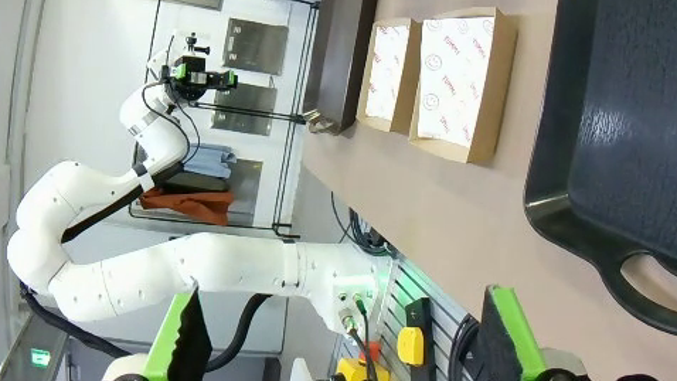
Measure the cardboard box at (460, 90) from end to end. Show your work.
Actual size ~ 15.0 cm
Edges: (451, 159), (472, 9)
Size in pixels = sqrt((472 - 451)**2 + (159 - 9)**2) = 151 px
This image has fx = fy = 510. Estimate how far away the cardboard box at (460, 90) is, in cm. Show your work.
Distance = focal length * actual size / size in pixels = 510 * 15.0 / 151 = 50.7 cm
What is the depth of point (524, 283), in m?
0.393
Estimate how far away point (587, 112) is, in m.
0.343
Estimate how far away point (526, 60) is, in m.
0.427
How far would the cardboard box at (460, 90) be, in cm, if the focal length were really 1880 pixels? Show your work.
Distance = focal length * actual size / size in pixels = 1880 * 15.0 / 151 = 186.8 cm
